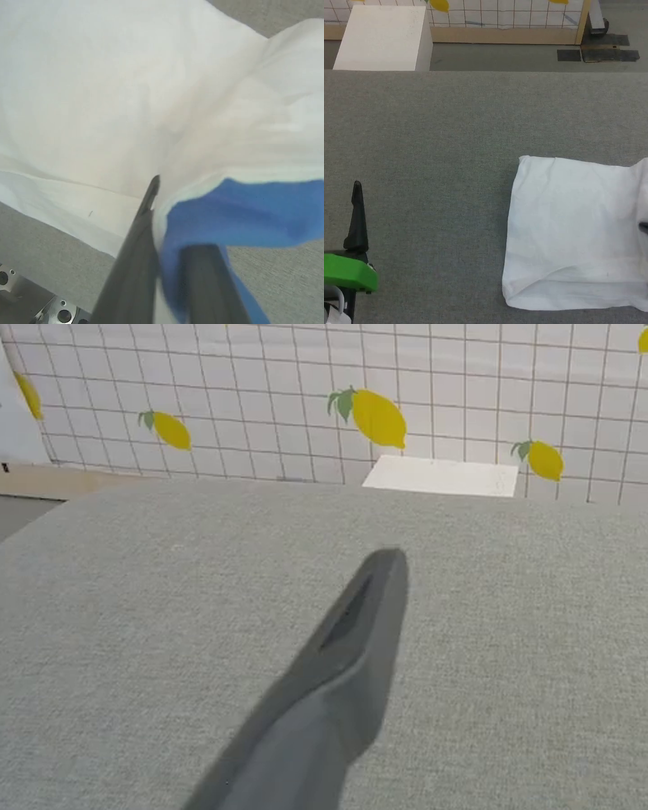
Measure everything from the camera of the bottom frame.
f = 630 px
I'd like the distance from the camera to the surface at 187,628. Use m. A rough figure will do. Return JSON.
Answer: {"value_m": 0.36}
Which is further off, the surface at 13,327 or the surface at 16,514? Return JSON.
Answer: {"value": "surface at 16,514"}
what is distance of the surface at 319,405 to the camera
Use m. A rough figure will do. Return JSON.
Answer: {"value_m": 1.00}
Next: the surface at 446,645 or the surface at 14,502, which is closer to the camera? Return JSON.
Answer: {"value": "surface at 446,645"}
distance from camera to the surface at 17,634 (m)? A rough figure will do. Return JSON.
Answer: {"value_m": 0.38}
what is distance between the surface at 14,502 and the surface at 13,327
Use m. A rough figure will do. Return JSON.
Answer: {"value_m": 0.35}
